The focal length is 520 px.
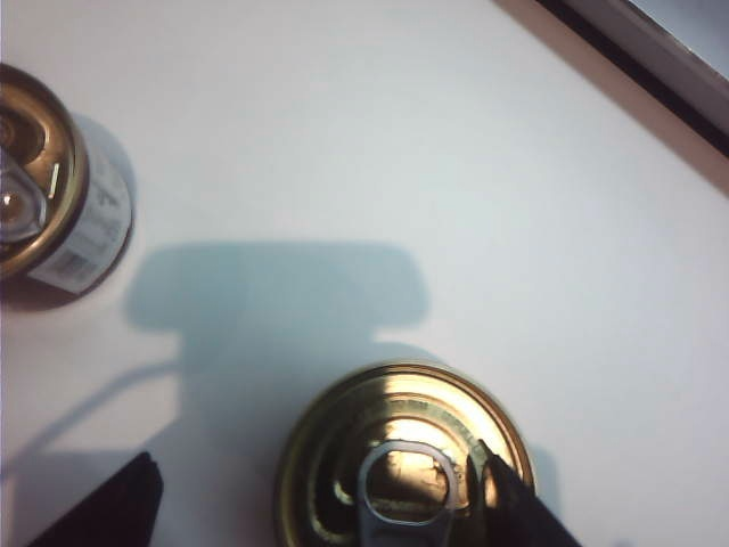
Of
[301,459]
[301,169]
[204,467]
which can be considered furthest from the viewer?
[301,169]

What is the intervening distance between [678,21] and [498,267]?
0.091 m

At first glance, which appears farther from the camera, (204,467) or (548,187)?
(548,187)

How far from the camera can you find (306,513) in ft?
0.357

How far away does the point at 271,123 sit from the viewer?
0.164m

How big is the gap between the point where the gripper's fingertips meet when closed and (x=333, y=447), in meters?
0.015

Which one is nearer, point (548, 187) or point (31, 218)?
point (31, 218)

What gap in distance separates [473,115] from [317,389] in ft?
0.326

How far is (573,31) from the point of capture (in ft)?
0.583

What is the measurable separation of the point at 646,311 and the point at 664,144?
5.7 centimetres

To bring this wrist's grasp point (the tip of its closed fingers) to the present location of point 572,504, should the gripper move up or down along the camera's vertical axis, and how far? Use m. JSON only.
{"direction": "down", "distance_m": 0.027}

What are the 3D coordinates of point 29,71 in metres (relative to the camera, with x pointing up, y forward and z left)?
(0.063, 0.164, 0.108)

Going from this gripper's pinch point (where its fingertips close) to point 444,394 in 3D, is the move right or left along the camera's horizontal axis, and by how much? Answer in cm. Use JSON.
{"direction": "right", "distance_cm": 2.5}

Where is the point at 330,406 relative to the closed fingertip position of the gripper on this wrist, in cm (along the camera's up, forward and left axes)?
(0.8, 1.8, 0.0)

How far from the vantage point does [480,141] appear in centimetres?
16.7

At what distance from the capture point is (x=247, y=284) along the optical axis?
0.152m

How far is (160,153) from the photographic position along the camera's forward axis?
6.30 inches

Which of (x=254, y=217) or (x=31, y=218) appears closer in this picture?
(x=31, y=218)

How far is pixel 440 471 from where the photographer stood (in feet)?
0.355

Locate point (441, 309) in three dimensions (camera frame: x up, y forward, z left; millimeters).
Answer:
(-11, 154, -21)

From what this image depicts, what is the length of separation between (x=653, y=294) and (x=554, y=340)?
3.5 centimetres

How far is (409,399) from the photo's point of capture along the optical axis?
0.114 meters

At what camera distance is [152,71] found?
166mm

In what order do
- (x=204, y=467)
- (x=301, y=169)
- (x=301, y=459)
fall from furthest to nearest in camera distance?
(x=301, y=169)
(x=204, y=467)
(x=301, y=459)

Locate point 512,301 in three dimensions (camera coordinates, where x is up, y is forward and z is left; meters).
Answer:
(-0.009, 0.156, -0.042)

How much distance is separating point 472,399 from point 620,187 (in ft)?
0.305

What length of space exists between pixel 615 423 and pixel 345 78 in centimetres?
13.4
